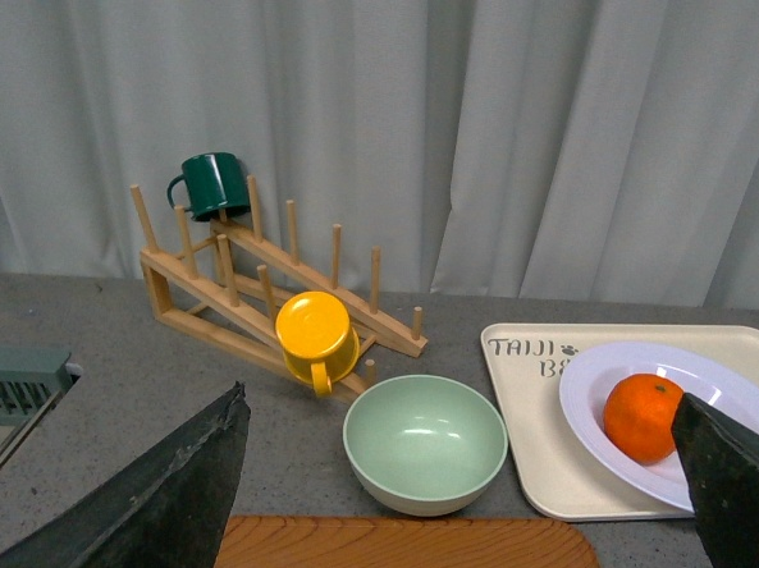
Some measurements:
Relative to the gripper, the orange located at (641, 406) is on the right.
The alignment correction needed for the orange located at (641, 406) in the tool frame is 0.196 m to the right and 0.228 m down.
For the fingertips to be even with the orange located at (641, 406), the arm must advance 0.269 m.
